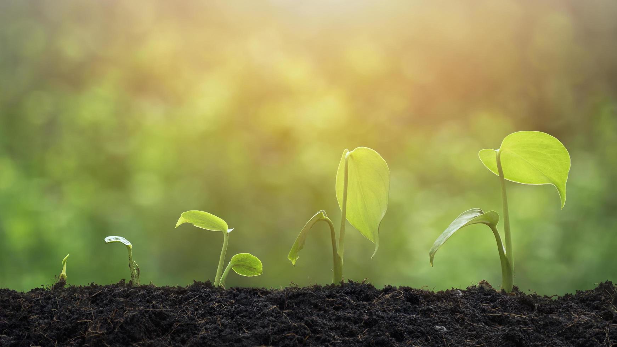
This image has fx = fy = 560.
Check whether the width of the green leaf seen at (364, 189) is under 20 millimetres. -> no
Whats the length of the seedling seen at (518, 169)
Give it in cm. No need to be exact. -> 10 centimetres
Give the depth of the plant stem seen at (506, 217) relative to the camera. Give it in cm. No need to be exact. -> 32 centimetres
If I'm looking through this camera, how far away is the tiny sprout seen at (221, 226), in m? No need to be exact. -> 0.33 metres
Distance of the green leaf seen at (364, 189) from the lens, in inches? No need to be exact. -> 13 inches
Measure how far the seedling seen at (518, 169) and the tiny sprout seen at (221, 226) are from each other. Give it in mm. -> 176 millimetres
